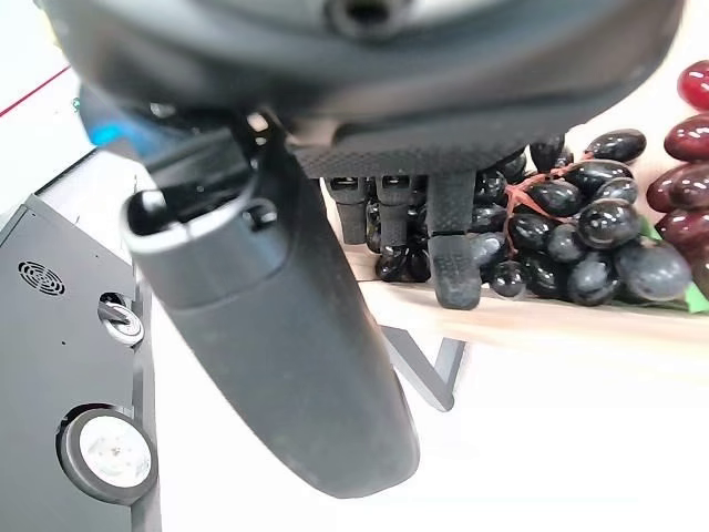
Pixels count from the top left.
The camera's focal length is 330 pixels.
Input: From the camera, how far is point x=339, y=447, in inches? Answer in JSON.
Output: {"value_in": 3.1}
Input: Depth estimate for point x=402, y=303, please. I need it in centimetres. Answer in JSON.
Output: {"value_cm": 14.3}
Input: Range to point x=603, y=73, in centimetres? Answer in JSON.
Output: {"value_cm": 4.4}
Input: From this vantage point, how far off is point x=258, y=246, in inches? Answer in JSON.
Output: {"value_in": 2.1}
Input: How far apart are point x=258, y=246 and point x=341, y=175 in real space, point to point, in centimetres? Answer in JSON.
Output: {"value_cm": 4.2}
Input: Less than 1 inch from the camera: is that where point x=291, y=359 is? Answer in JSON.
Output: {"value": false}
